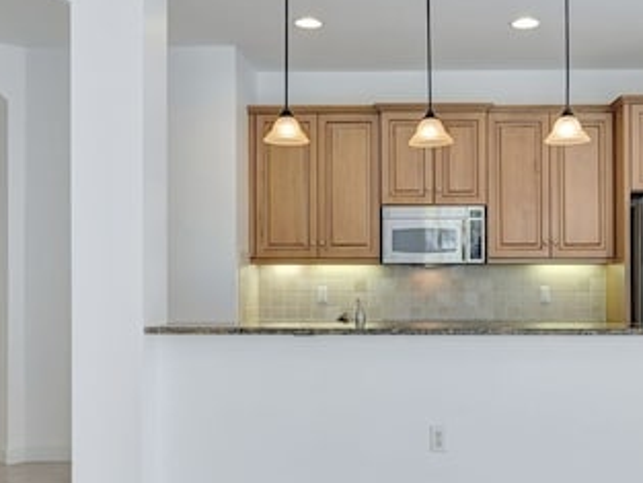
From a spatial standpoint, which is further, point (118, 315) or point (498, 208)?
point (498, 208)

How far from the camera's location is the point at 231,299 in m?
5.76

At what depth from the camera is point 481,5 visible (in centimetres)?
467

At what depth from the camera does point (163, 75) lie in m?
3.79

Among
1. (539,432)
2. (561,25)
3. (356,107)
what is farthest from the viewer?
(356,107)

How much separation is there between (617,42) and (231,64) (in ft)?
8.76

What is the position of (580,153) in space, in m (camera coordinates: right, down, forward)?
(1.90, -0.65, 5.78)

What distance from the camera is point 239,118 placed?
5.91 m

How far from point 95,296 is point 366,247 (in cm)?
276

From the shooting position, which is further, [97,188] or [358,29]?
[358,29]

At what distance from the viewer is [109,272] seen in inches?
138

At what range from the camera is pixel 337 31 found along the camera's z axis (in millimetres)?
5286

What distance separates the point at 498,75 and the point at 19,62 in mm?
3472

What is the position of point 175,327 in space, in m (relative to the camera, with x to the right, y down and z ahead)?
(-0.62, 0.38, 3.56)

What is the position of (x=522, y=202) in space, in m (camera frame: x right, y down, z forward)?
(1.49, -0.29, 5.83)

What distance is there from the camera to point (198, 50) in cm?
584

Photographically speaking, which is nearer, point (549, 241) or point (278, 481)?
point (278, 481)

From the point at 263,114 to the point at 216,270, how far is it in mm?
1241

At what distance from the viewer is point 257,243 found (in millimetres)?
6073

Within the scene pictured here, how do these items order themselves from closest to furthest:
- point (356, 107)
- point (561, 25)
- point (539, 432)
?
1. point (539, 432)
2. point (561, 25)
3. point (356, 107)

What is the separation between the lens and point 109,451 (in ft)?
11.5

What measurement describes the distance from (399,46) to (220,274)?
2.02 meters

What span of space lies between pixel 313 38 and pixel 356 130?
83 centimetres
